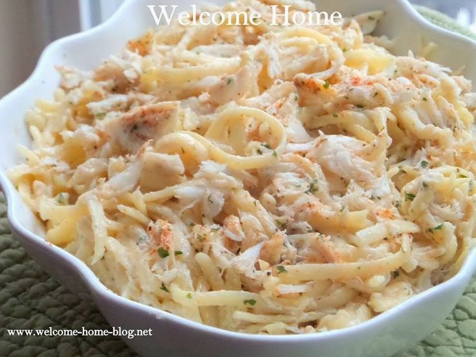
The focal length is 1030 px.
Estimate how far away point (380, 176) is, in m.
0.436
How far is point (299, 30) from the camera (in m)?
0.512
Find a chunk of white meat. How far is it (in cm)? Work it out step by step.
Position in the image: (140, 126)
Edge pixels: (108, 140), (178, 111)
Apparent size = sqrt((178 - 108)^2 + (140 - 111)^2) = 76 px
Actual size: about 3.3 cm
Depth = focal length * actual size / apparent size = 1030 * 3.3 / 76 = 44.7 cm
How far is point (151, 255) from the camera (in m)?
0.407
